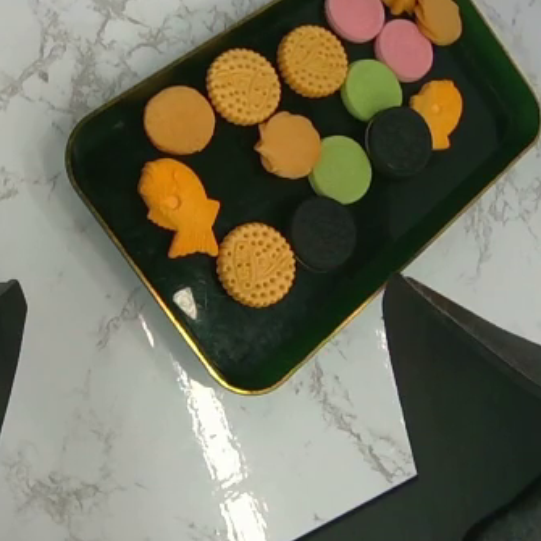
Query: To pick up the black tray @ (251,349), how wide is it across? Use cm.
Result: 18.2 centimetres.
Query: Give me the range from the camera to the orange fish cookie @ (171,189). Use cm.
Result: 35.1 centimetres.
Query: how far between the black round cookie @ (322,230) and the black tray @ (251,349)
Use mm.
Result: 83 millimetres.
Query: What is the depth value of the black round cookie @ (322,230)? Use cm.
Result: 38.3 centimetres.
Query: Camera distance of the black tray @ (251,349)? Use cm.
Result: 36.8 centimetres.
